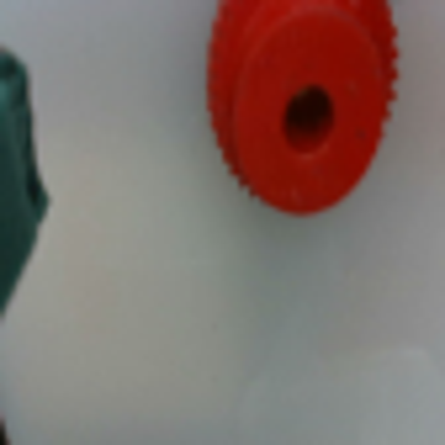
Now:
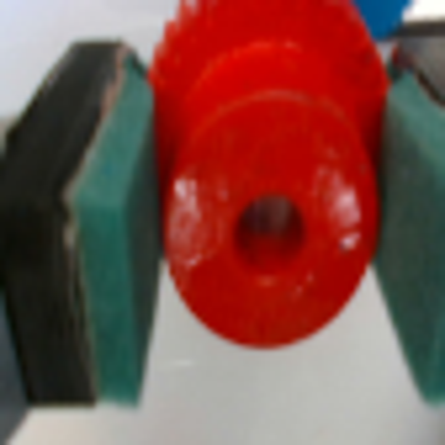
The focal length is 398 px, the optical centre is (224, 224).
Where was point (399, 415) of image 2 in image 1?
out of view
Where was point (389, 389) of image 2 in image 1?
out of view
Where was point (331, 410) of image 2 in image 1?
out of view
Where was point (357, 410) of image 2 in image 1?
out of view
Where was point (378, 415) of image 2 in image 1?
out of view
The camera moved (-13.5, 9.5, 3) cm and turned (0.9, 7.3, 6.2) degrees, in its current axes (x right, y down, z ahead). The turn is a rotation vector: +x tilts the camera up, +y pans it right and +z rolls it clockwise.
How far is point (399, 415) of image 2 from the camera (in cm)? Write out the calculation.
In image 1: out of view, so can't triangulate
Depth ≈ 44.8 cm
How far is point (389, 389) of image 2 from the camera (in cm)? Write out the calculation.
In image 1: out of view, so can't triangulate
Depth ≈ 43.7 cm
